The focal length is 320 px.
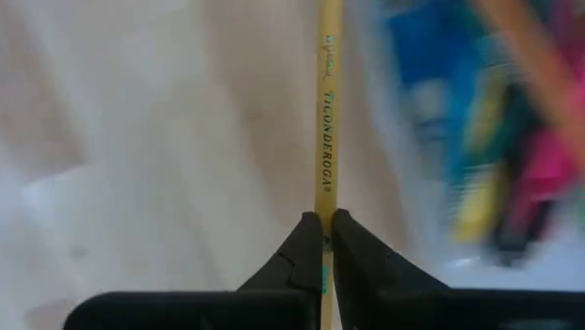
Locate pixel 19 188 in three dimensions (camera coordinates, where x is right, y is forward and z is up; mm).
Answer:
(-161, 184, -14)

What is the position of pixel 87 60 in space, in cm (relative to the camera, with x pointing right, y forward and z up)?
(-10.9, 16.9, 5.6)

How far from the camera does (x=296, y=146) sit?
6.80 inches

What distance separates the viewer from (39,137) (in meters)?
0.178

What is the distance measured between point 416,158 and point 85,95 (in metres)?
0.181

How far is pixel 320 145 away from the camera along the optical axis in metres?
0.104

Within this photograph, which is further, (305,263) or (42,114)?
(42,114)

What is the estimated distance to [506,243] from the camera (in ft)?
0.547

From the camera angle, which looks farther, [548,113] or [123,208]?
[123,208]

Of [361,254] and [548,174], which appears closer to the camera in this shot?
[361,254]

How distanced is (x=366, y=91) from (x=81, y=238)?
0.186 m

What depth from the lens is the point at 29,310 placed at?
0.200m

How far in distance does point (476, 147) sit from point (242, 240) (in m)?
0.133

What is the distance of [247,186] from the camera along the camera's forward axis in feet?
0.585

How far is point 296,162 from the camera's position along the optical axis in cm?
17.4

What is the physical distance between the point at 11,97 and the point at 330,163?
0.609ft

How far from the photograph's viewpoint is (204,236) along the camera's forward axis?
185 mm

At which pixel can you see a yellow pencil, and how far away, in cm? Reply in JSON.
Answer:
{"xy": [327, 99], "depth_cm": 10.1}
